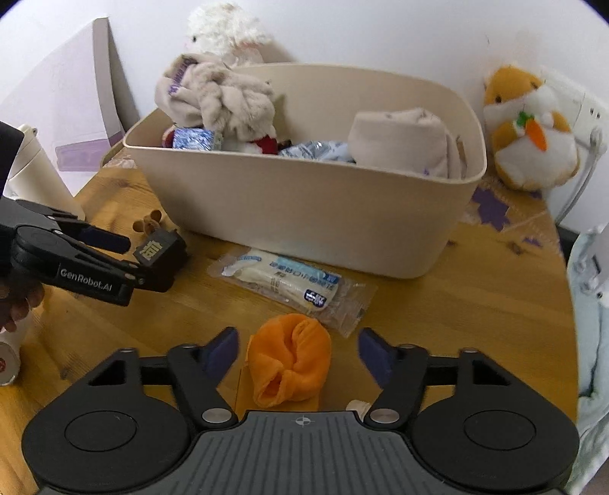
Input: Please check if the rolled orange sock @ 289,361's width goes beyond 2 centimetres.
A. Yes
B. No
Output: A
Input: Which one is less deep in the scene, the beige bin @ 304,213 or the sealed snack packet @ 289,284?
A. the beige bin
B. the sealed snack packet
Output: A
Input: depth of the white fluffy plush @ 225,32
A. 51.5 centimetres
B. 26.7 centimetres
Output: B
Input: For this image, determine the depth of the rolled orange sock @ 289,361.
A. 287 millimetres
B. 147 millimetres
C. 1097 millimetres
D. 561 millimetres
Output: B
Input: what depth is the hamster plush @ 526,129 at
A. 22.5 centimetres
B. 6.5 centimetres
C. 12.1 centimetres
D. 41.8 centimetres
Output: A
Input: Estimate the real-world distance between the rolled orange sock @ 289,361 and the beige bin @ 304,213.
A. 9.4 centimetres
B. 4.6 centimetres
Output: A
